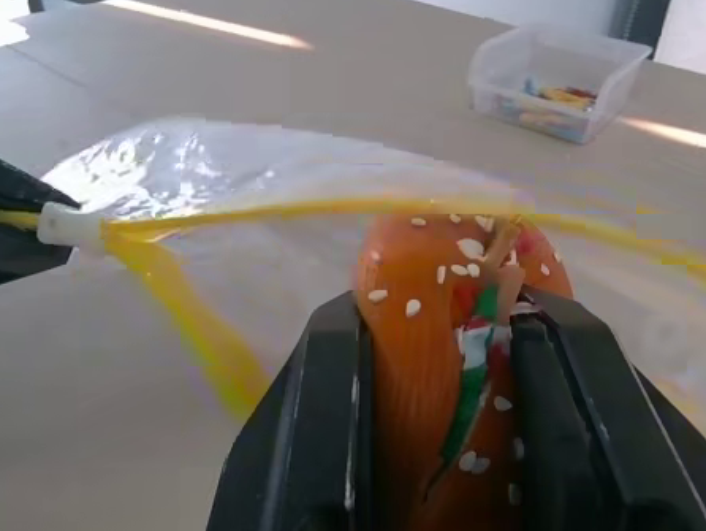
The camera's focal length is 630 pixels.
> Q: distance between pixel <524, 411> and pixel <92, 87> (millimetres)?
Measured in 3D, the distance from pixel <524, 411> to pixel <92, 87> is 490 mm.
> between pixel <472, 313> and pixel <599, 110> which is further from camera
Of the two, pixel <472, 313> and pixel <599, 110>, the farther is pixel <599, 110>.
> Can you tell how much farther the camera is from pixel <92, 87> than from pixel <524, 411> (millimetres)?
Seen from the camera, pixel <92, 87> lies further off than pixel <524, 411> by about 412 mm.
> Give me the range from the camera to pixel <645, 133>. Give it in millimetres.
Seen from the camera, pixel <645, 133> lies at a depth of 443 mm.
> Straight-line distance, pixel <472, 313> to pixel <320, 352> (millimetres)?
Between pixel <472, 313> and pixel <320, 352>, the distance is 19 mm.
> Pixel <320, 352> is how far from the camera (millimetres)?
Along the camera's viewing axis, pixel <320, 352> is 69 mm out.
